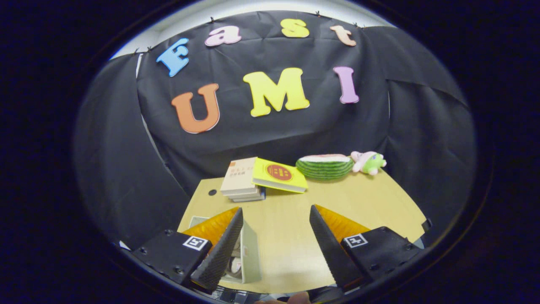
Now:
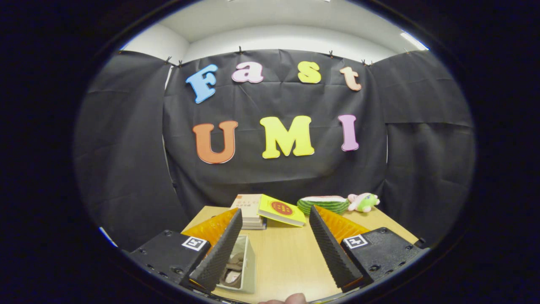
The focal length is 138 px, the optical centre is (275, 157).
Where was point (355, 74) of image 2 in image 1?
[348, 32]
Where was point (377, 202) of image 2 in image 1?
[383, 163]
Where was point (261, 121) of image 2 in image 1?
[245, 78]
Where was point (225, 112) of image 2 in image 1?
[203, 77]
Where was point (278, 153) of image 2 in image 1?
[268, 110]
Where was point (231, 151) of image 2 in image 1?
[216, 115]
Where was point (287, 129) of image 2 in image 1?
[275, 82]
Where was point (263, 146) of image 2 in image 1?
[250, 104]
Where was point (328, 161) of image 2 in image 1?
[326, 114]
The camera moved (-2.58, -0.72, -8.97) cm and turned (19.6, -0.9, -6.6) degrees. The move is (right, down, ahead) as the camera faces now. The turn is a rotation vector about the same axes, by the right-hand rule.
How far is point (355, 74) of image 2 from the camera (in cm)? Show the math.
In image 1: (348, 32)
Lens distortion: too large to triangulate
Estimated depth: about 80.6 cm
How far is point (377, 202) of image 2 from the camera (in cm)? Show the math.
In image 1: (383, 163)
Lens distortion: too large to triangulate
Estimated depth: about 60.4 cm
